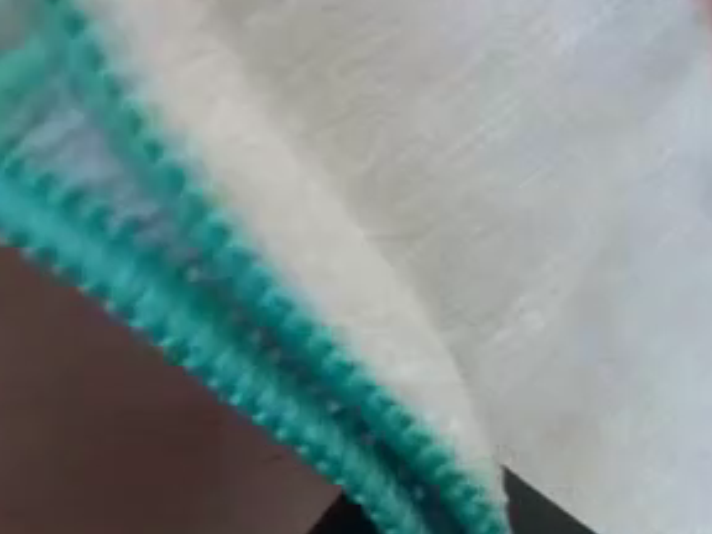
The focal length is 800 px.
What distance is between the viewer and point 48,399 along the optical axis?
9.7 cm

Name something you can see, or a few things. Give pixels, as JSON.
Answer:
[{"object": "teal-stitched hem", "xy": [310, 426]}]

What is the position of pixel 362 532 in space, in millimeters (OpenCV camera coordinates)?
(1, 25, 74)

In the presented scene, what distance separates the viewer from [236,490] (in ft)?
0.37

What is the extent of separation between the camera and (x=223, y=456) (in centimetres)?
11.3

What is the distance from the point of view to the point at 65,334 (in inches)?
3.89

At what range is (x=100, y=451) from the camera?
0.10 m

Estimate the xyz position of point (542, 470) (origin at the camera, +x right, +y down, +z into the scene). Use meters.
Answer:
(0.040, 0.044, 0.169)

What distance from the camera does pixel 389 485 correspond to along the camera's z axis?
0.08 m

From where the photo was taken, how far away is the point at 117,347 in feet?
0.34

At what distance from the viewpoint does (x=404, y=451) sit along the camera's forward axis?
0.08 meters
